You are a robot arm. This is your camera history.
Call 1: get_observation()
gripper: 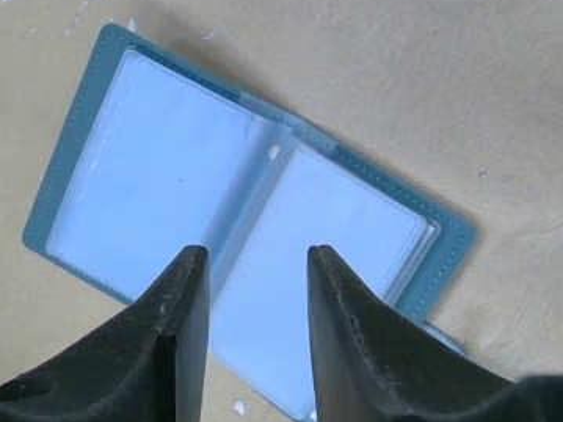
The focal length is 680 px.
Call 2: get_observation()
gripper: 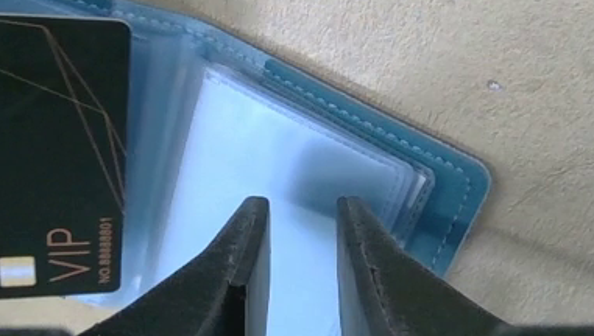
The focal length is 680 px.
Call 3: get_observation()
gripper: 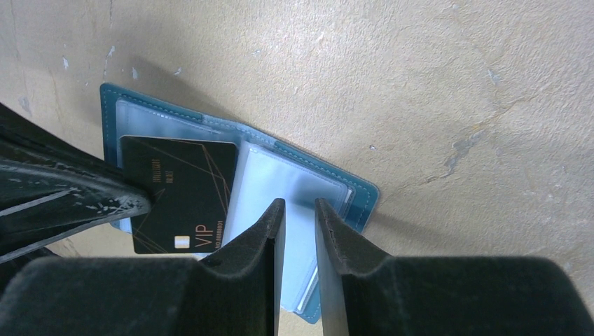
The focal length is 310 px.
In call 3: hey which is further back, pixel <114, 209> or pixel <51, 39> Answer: pixel <51, 39>
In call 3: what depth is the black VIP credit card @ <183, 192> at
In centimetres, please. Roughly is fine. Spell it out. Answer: seventeen centimetres
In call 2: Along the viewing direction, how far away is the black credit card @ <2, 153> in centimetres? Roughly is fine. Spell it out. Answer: fifteen centimetres
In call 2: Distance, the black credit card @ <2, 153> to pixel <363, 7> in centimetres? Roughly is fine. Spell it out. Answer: nine centimetres
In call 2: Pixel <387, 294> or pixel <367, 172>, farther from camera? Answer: pixel <367, 172>
